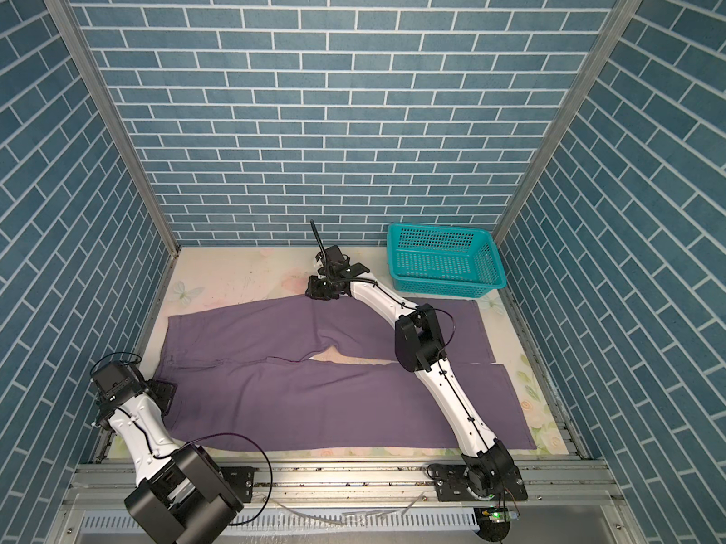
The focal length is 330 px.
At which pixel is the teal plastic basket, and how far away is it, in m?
(433, 262), 1.192 m
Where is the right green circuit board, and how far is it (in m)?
(496, 516), 0.730 m
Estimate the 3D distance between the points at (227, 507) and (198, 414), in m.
0.444
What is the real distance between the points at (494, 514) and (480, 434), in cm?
22.3
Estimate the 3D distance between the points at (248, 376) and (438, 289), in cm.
63.3
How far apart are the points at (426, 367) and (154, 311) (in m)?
0.883
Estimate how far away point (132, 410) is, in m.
0.532
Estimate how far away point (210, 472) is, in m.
0.434
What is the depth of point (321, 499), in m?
0.744
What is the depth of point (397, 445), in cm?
81.0
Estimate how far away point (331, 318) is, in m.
1.033
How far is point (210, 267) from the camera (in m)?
1.179
